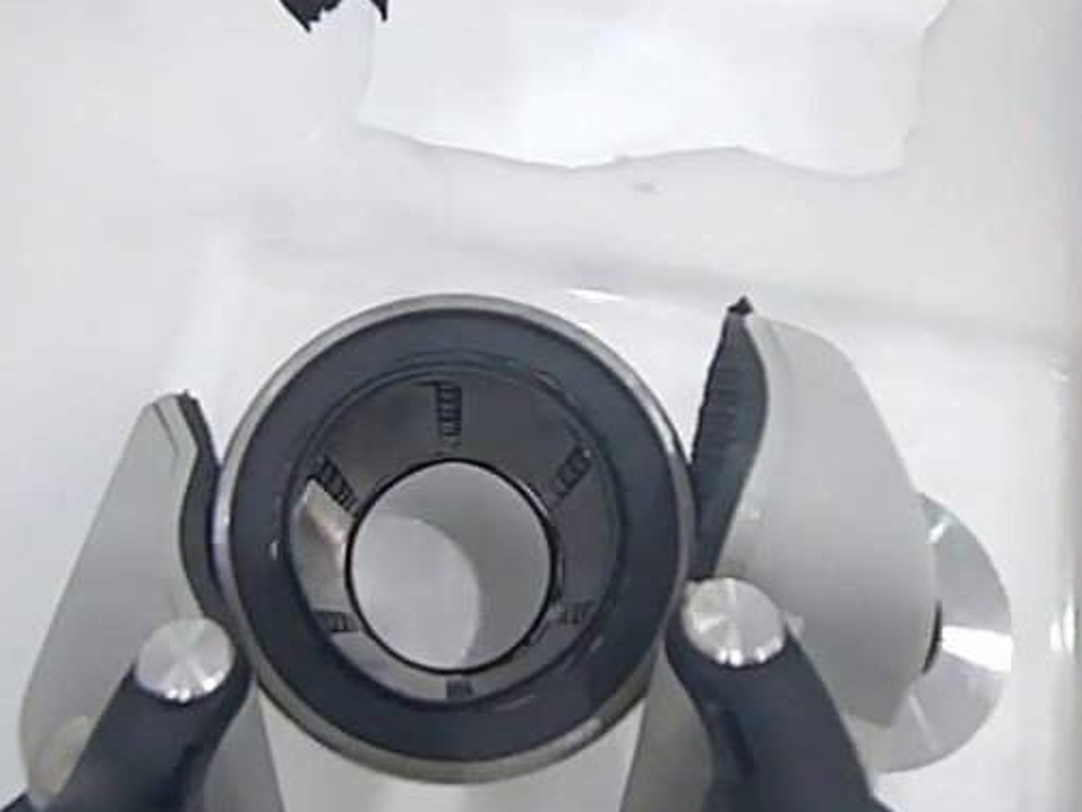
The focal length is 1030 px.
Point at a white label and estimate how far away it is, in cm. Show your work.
Position in the image: (638, 48)
Opposite edges: (393, 3), (911, 117)
Apparent size = √((911 - 393)² + (117 - 3)²) = 530 px
Real size ≈ 7.1 cm
Depth = focal length · real size / apparent size = 1030 · 7.1 / 530 = 13.8 cm
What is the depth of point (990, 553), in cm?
18.7
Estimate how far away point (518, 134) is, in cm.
15.7
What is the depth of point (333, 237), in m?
0.196
